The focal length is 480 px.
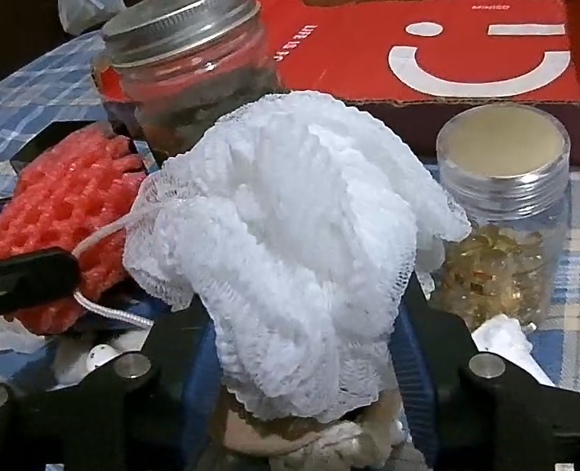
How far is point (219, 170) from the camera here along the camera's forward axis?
4.26 inches

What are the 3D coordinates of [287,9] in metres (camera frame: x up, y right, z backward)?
(0.233, -0.003, -0.464)

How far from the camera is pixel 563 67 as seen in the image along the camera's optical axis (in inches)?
10.82

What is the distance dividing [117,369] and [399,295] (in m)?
0.056

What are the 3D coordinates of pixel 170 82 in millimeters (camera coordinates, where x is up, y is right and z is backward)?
(48, -38, -145)

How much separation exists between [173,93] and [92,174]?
43mm

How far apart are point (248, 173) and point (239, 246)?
0.018 meters

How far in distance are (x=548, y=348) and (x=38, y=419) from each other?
0.159 metres

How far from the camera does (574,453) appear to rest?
6.7cm

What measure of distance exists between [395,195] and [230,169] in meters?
0.037

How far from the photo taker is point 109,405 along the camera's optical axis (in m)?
0.073

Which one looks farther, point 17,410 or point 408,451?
point 408,451

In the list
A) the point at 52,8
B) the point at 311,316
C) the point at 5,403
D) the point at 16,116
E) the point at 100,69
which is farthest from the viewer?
the point at 52,8

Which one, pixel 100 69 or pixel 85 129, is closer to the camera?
pixel 85 129

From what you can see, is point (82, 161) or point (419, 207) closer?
point (419, 207)

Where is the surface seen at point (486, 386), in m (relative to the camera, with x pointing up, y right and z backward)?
(-0.026, 0.032, -0.074)

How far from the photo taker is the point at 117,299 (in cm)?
17.8

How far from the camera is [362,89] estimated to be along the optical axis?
0.312 m

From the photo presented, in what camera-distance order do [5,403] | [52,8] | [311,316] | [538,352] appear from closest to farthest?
[5,403] < [311,316] < [538,352] < [52,8]

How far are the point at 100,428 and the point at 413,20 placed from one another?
41.3cm

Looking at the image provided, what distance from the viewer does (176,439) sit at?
72 millimetres

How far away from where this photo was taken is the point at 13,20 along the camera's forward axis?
113.0cm

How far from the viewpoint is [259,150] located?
105mm
